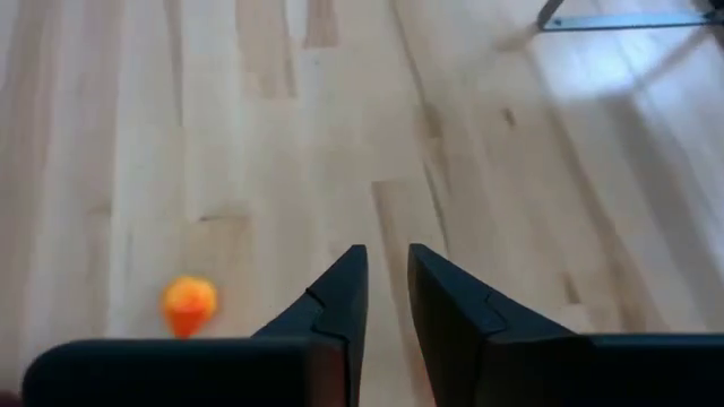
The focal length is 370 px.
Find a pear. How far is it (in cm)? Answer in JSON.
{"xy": [186, 304], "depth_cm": 20.5}
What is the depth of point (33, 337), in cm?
21.3
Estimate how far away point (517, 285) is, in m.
0.257
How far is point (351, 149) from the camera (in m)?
0.281
